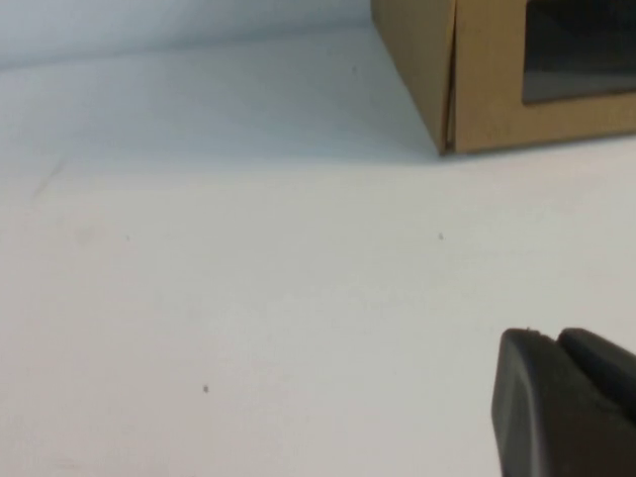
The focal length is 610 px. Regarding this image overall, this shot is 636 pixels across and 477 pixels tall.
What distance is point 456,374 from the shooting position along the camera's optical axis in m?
0.292

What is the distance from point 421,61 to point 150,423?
0.342m

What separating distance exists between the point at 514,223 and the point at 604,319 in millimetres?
89

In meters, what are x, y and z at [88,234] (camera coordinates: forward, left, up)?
(0.425, 0.158, 0.002)

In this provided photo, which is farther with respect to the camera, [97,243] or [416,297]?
[97,243]

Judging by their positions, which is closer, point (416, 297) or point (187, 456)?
point (187, 456)

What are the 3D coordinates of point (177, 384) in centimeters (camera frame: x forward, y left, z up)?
(30.6, 7.0, -7.3)

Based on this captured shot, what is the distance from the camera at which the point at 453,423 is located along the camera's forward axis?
27.0 centimetres

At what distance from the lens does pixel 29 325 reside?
0.355 metres

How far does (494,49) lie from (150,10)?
456 mm

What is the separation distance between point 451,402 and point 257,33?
56.8 cm

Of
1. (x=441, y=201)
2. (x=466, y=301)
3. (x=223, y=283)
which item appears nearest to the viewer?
(x=466, y=301)

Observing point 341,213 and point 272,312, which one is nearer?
point 272,312

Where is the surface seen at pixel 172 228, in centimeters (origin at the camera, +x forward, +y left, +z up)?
(42.0, 9.9, 0.7)

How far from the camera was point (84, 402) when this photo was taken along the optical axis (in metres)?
0.304

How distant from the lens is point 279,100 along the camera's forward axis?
573 millimetres

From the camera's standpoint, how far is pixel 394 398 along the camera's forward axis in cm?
28.5

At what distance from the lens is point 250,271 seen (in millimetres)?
372

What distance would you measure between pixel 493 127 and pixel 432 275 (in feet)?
0.480

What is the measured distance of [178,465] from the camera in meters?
0.269

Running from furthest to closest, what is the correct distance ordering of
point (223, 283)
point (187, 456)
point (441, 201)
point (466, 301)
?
point (441, 201)
point (223, 283)
point (466, 301)
point (187, 456)

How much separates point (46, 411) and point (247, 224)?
0.170 metres

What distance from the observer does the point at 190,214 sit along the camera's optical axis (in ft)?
1.415
